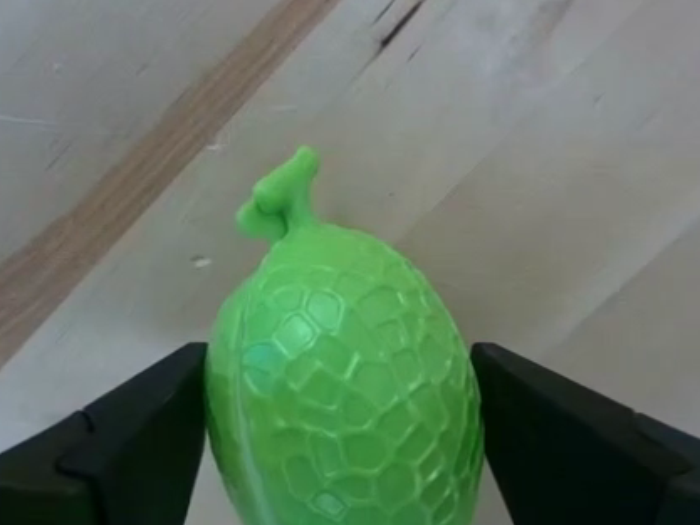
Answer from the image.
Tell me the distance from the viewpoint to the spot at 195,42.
about 108 mm
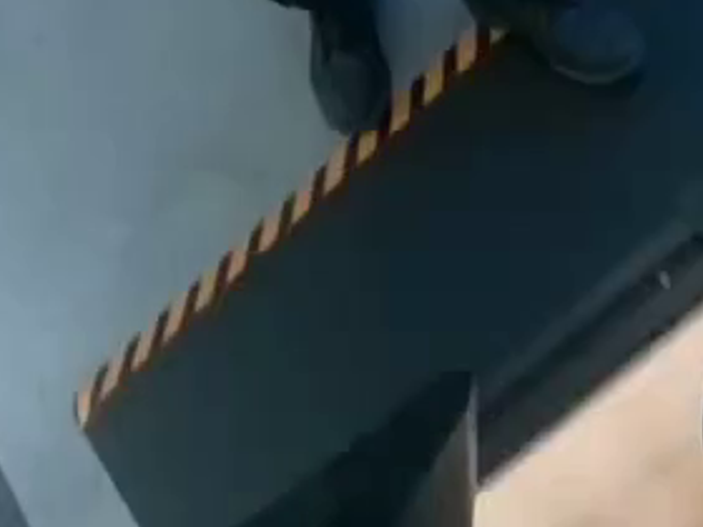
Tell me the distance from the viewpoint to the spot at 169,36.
about 1089 mm
